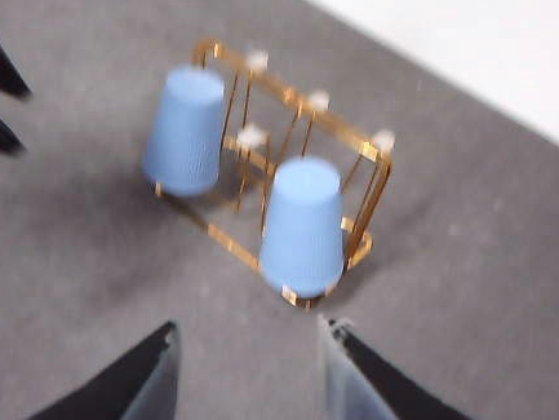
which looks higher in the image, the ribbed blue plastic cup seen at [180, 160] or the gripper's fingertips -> The ribbed blue plastic cup seen at [180, 160] is higher in the image.
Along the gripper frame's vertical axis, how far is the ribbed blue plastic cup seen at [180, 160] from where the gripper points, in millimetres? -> Move the gripper 72 millimetres down.
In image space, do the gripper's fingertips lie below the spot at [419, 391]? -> No.
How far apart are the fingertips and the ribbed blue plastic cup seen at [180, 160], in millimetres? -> It's 431 millimetres.
